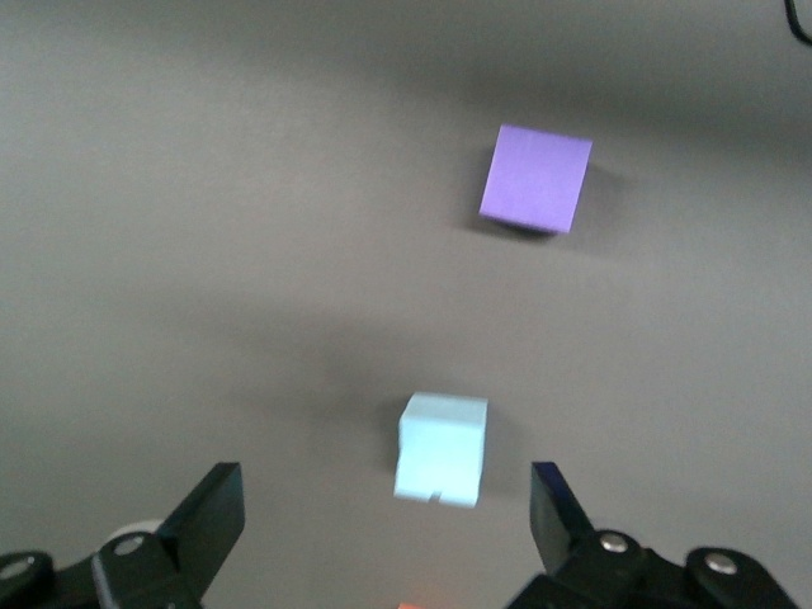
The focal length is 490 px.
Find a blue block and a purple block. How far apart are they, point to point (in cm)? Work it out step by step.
Blue block: pixel (440, 448), depth ≈ 35.3 cm
Purple block: pixel (537, 176), depth ≈ 33.2 cm
Gap across the image ≈ 20.0 cm
Depth gap = 35.3 - 33.2 = 2.1 cm
Total distance = sqrt(gap across the image^2 + depth gap^2) = sqrt(20.0^2 + 2.1^2) = 20.1 cm
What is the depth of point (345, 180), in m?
0.412
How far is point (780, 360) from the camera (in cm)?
36.9
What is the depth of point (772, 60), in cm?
35.0
